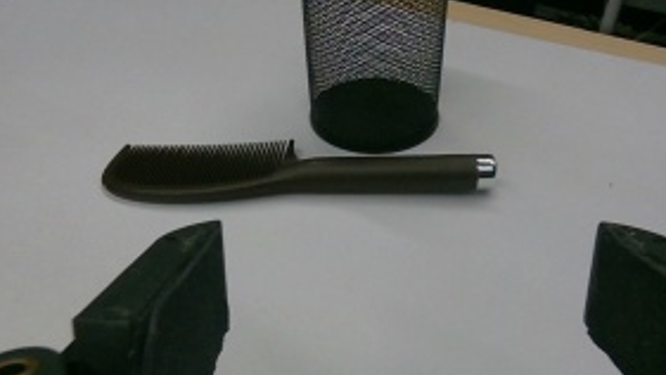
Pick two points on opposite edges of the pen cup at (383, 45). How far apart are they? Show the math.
Real span: about 7.4 cm
Edges: (306, 45), (442, 45)
Span in pixels = 442 - 306 = 136 px
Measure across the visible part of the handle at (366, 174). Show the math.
Real span: about 11.5 cm
Edges: (273, 177), (494, 172)
Span in pixels = sqrt((494 - 273)^2 + (177 - 172)^2) = 221 px
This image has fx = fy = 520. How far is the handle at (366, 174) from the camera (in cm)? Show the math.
Depth = focal length * real span / span in pixels = 520 * 11.5 / 221 = 27.1 cm
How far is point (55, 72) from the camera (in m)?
0.38
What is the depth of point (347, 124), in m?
0.30
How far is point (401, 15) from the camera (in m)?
0.25
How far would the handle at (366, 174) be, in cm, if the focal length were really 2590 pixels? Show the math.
Depth = focal length * real span / span in pixels = 2590 * 11.5 / 221 = 134.8 cm
